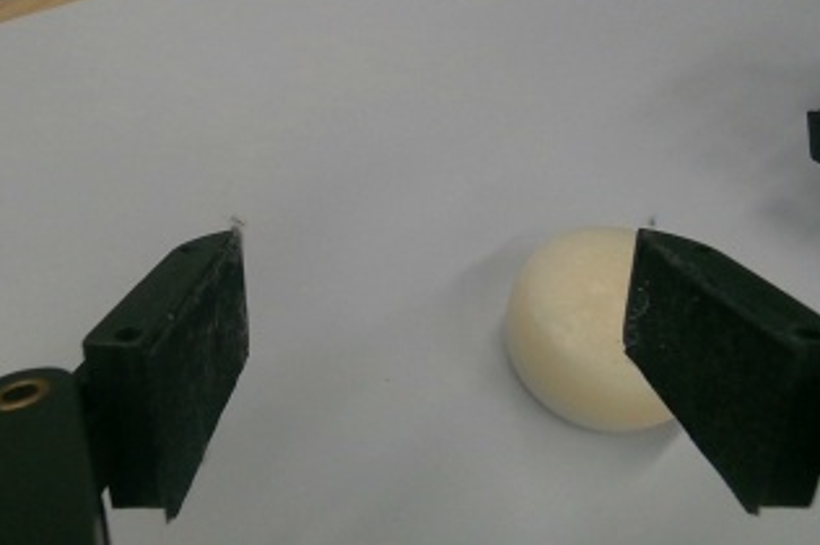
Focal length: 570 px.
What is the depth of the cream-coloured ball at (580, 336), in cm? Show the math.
True span: about 6.3 cm
Edge pixels: (560, 236), (599, 430)
Apparent span = sqrt((599 - 560)^2 + (430 - 236)^2) = 198 px
Depth = focal length * true span / apparent span = 570 * 6.3 / 198 = 18.1 cm
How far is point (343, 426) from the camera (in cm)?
18.5
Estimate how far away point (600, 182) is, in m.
0.256
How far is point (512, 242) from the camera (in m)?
0.234
